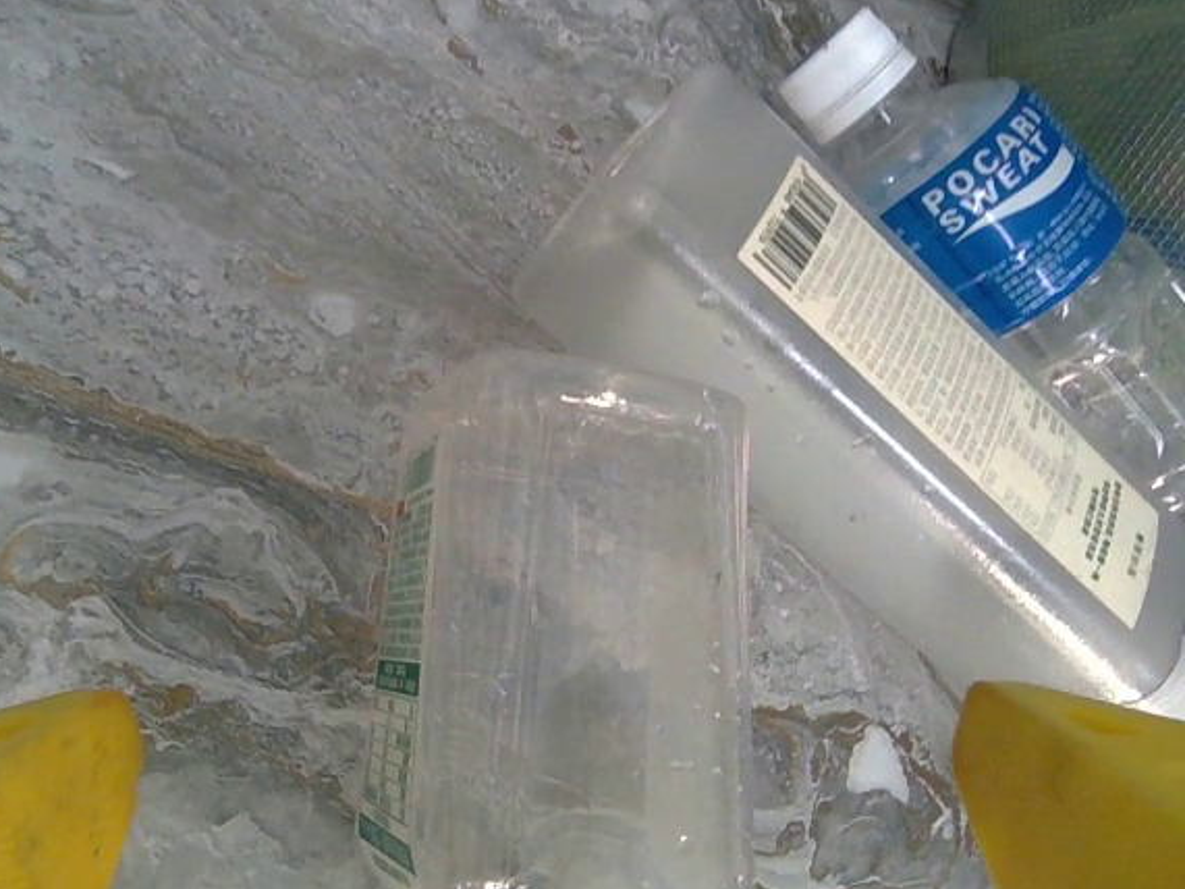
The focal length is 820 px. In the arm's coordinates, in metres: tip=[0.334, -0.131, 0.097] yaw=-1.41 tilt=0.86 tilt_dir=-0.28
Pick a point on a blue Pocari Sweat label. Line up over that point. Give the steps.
Blue Pocari Sweat label: pixel (988, 208)
Going straight down, the gripper lands at: (443, 722)
Error right in the picture ~ 0.132 m
Error up in the picture ~ 0.117 m
Picture right, in the arm's axes = (cos(yaw), sin(yaw)) = (cos(-1.41), sin(-1.41)) = (0.160, -0.987)
Picture up, in the arm's axes = (-sin(yaw), cos(yaw)) = (0.987, 0.160)
Move = error right * picture right + error up * picture up = 0.132 * (0.160, -0.987) + 0.117 * (0.987, 0.160) = (0.137, -0.112) m
Target = tip + move = (0.334, -0.131) + (0.137, -0.112) = (0.471, -0.243) m
Distance to move = sqrt(0.137**2 + (-0.112)**2) = 0.177 m
Lined up already (within 0.02 m)? 0.177 >= 0.02, so no
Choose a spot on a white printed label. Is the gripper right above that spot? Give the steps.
White printed label: pixel (918, 364)
Going straight down, the gripper lands at: (443, 722)
Error right in the picture ~ 0.095 m
Error up in the picture ~ 0.069 m
Picture right, in the arm's axes = (cos(yaw), sin(yaw)) = (cos(-1.41), sin(-1.41)) = (0.160, -0.987)
Picture up, in the arm's axes = (-sin(yaw), cos(yaw)) = (0.987, 0.160)
Move = error right * picture right + error up * picture up = 0.095 * (0.160, -0.987) + 0.069 * (0.987, 0.160) = (0.083, -0.083) m
Target = tip + move = (0.334, -0.131) + (0.083, -0.083) = (0.417, -0.214) m
Distance to move = sqrt(0.083**2 + (-0.083)**2) = 0.117 m
Lined up (within 0.02 m)? 0.117 >= 0.02, so no
